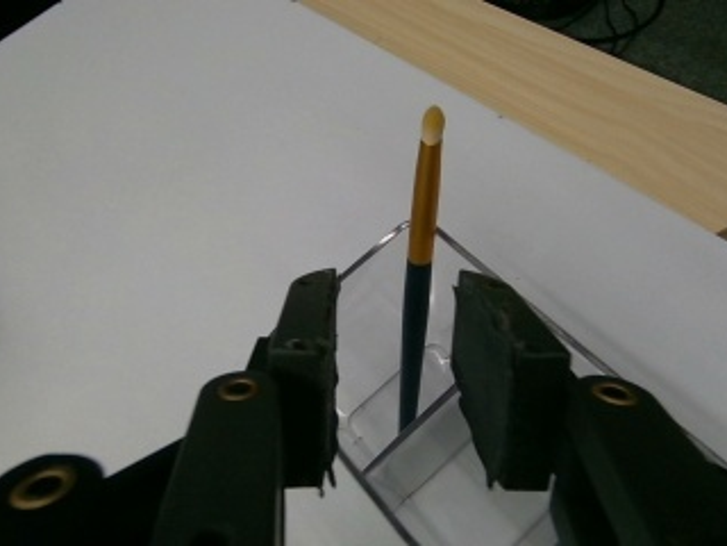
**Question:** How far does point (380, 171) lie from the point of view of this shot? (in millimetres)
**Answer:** 288 millimetres

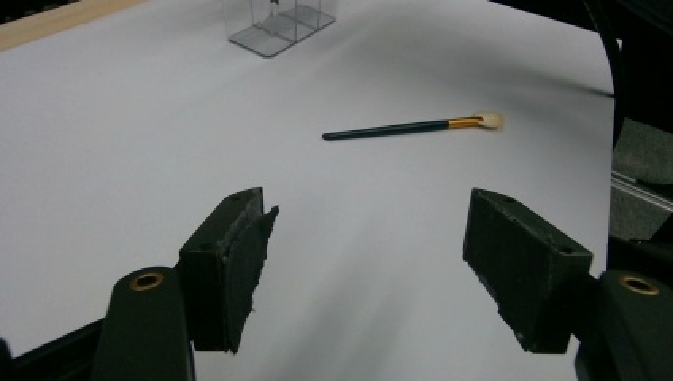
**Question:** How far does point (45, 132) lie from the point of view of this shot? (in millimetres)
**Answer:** 247 millimetres

